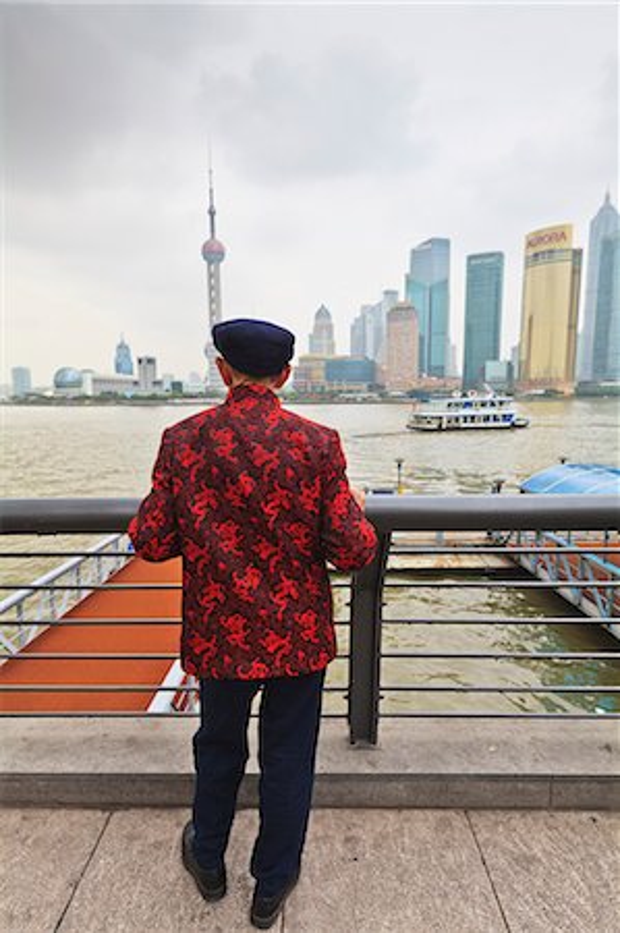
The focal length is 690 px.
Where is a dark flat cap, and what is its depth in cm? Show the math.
Pixel: (254, 345)
Edges: (212, 332), (291, 355)
Apparent size = √((291 − 212)² + (355 − 332)²) = 82 px
True size ≈ 21.5 cm
Distance from the camera = focal length × true size ÷ apparent size = 690 × 21.5 ÷ 82 = 180.9 cm
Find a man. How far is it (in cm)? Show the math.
Pixel: (254, 598)
Edges: (249, 320), (258, 925)
Apparent size = √((258 − 249)² + (925 − 320)²) = 605 px
True size ≈ 162.8 cm
Distance from the camera = focal length × true size ÷ apparent size = 690 × 162.8 ÷ 605 = 185.7 cm
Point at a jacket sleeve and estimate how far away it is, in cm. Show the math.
Pixel: (343, 517)
Edges: (330, 434), (353, 569)
Apparent size = √((353 − 330)² + (569 − 434)²) = 137 px
True size ≈ 36.1 cm
Distance from the camera = focal length × true size ÷ apparent size = 690 × 36.1 ÷ 137 = 181.8 cm
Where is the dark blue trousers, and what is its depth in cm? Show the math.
Pixel: (274, 764)
Edges: (260, 892), (264, 681)
Apparent size = √((264 − 260)² + (892 − 681)²) = 211 px
True size ≈ 61.6 cm
Distance from the camera = focal length × true size ÷ apparent size = 690 × 61.6 ÷ 211 = 201.4 cm
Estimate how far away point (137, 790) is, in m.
2.529
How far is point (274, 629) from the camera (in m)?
1.866
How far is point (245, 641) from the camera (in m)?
1.869
